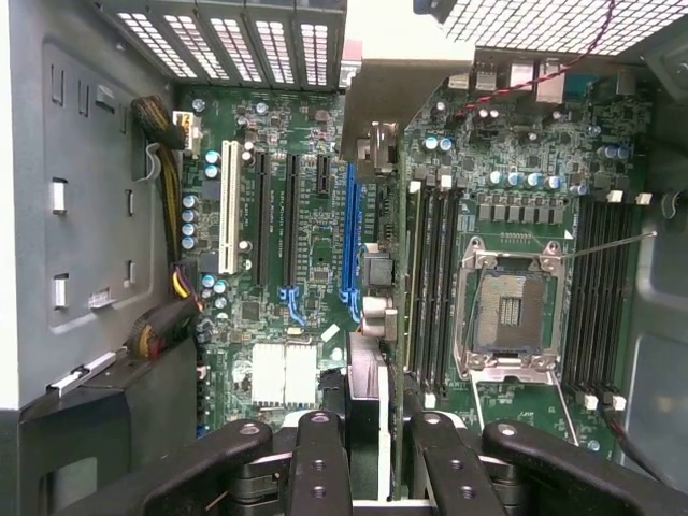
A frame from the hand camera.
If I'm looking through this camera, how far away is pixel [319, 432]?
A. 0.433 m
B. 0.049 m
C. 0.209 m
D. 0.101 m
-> D. 0.101 m
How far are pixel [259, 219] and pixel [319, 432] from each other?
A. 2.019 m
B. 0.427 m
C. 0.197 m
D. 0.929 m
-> C. 0.197 m
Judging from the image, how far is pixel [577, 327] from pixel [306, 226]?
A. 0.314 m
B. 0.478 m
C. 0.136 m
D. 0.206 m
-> D. 0.206 m
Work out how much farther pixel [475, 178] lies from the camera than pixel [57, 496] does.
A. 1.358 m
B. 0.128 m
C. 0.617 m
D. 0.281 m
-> B. 0.128 m
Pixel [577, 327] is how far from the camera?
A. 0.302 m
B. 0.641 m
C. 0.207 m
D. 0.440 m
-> A. 0.302 m
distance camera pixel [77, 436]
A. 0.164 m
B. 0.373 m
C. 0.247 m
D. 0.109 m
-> A. 0.164 m
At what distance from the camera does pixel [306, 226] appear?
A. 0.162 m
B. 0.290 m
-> B. 0.290 m
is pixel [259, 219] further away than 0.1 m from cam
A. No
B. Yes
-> B. Yes
